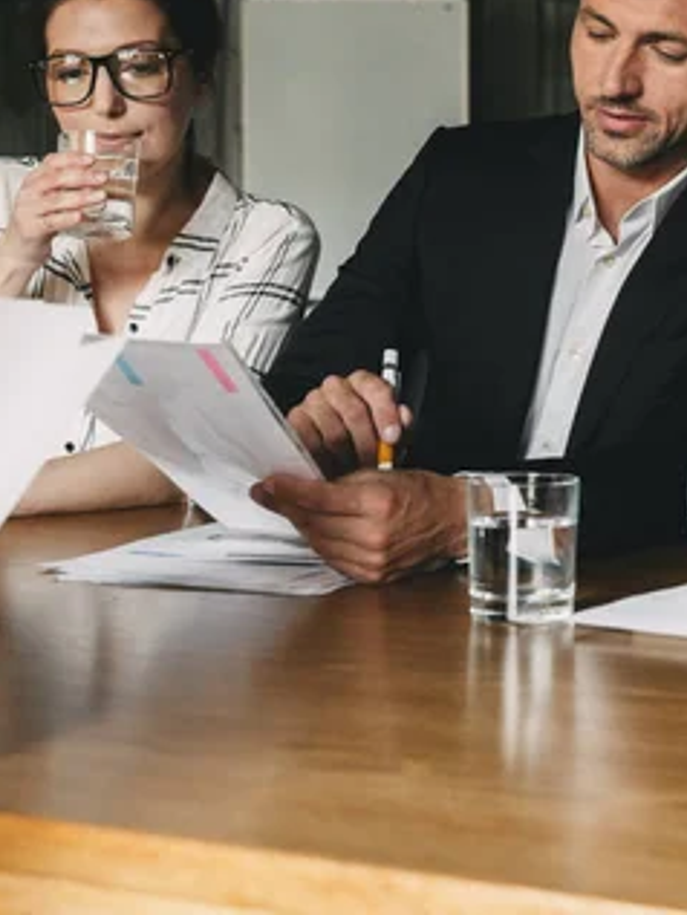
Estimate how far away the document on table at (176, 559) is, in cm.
141.7
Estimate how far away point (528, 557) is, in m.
1.211
